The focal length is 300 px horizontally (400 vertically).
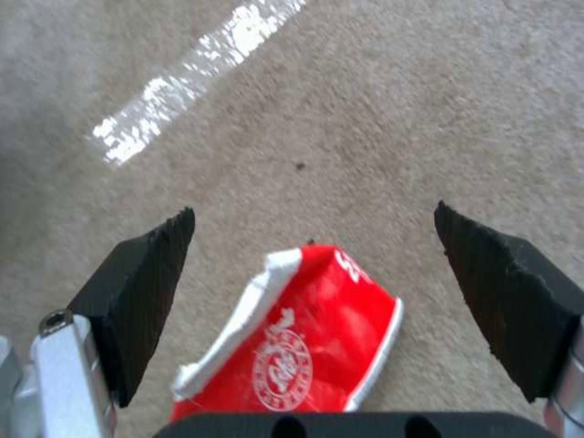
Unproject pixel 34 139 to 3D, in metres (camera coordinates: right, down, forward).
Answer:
(-0.248, -0.059, 0.284)

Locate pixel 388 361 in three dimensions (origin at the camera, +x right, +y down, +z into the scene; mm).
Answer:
(70, 77, 216)

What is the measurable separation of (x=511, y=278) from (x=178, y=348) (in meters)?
0.219

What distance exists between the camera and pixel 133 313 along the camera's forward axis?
0.266 feet

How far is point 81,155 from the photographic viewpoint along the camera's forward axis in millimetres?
277

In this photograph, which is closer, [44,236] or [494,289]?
[494,289]

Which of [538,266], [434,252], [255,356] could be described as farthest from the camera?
[434,252]

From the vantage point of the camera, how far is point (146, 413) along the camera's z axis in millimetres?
219

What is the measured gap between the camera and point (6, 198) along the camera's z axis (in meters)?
0.270

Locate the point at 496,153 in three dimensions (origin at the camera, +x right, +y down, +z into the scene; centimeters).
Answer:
(17.1, -4.3, 24.8)

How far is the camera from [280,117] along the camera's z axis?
0.890ft

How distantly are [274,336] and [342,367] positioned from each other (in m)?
0.050

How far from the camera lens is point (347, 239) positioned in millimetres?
241

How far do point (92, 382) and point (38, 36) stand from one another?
378 millimetres

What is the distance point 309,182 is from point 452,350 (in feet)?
0.473

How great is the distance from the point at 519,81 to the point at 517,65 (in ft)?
0.044

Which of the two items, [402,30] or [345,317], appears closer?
[345,317]

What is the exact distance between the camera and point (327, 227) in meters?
0.245

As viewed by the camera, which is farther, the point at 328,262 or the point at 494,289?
the point at 328,262

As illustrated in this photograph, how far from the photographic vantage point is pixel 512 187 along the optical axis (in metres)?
0.241

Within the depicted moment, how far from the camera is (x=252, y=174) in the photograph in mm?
260

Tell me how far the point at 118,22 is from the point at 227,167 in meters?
0.180

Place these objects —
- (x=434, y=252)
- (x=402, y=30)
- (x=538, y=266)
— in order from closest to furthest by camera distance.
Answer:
(x=538, y=266)
(x=434, y=252)
(x=402, y=30)
